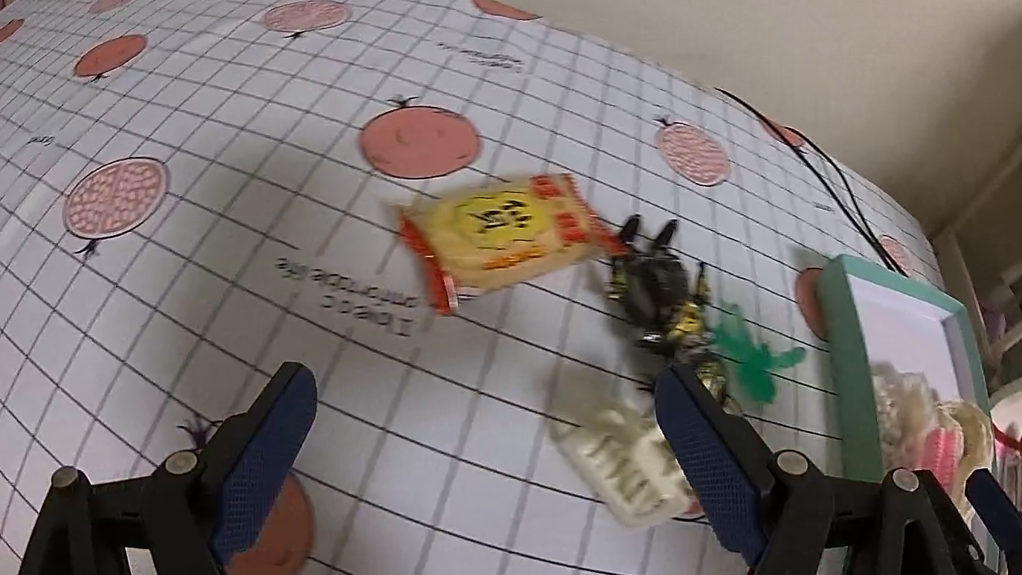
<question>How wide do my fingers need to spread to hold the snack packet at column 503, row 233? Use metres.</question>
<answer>~0.044 metres</answer>
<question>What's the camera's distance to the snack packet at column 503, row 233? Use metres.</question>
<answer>~0.187 metres</answer>
